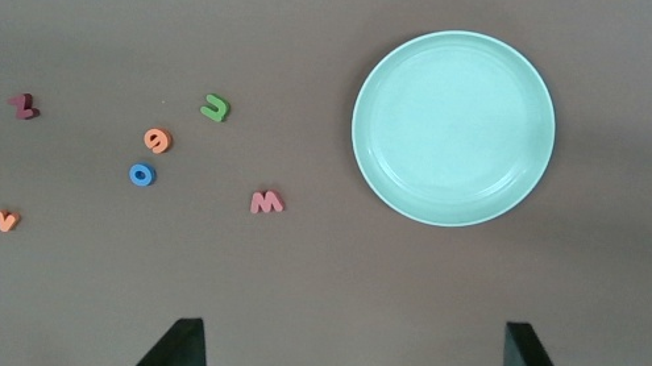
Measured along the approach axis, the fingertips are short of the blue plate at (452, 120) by 35.9 centimetres.
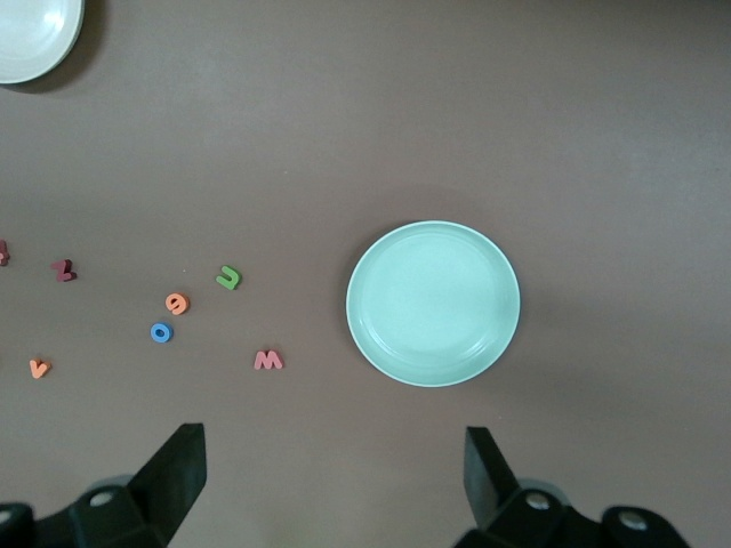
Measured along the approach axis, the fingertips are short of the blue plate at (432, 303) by 36.2 centimetres.
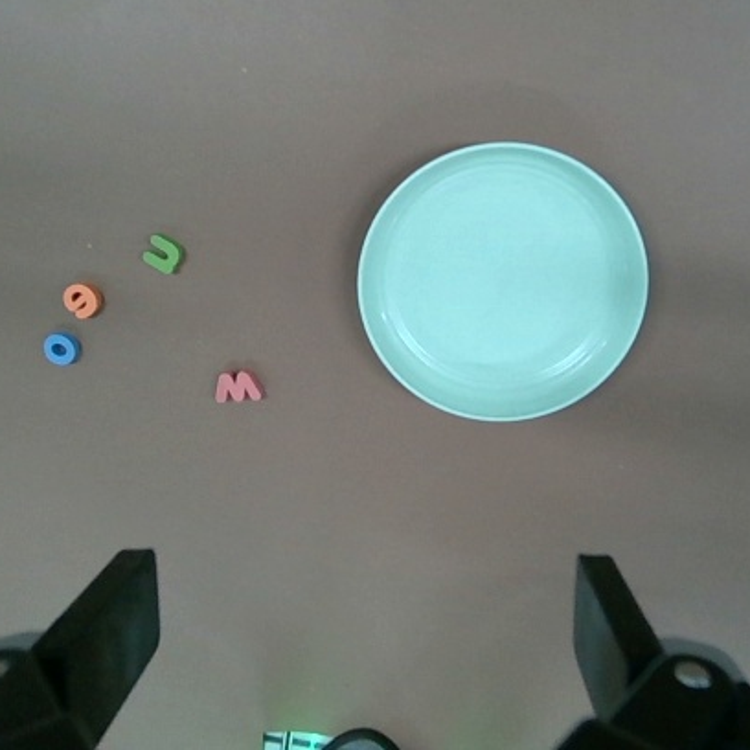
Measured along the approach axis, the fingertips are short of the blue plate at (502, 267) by 34.8 centimetres.
